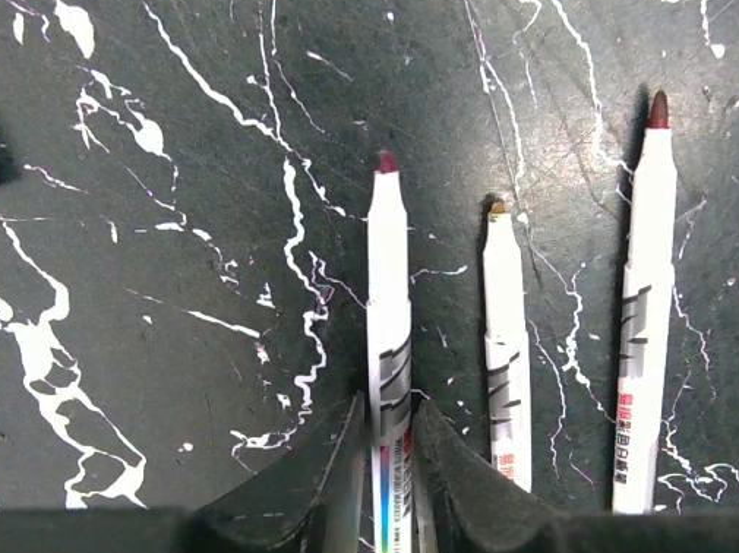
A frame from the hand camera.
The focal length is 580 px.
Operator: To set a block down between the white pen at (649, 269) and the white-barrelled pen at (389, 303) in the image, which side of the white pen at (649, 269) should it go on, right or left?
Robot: left
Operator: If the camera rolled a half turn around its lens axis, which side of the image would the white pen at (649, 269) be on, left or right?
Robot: left
